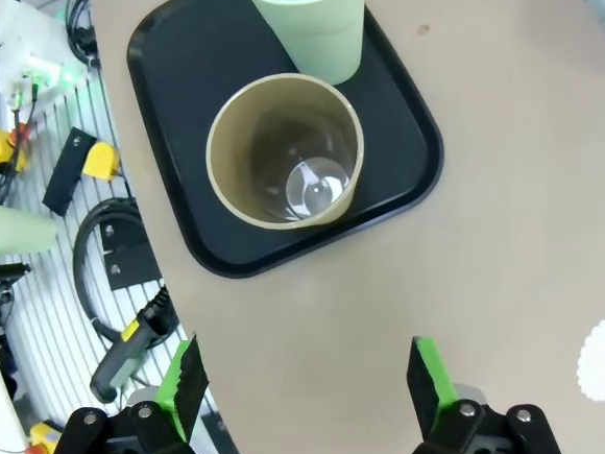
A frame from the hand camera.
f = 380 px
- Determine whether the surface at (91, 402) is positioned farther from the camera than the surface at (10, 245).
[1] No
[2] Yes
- [2]
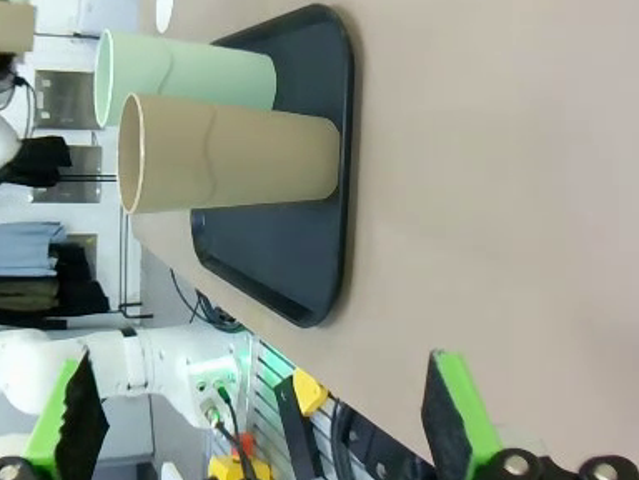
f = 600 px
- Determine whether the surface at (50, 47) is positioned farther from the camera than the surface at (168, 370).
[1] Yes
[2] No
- [1]
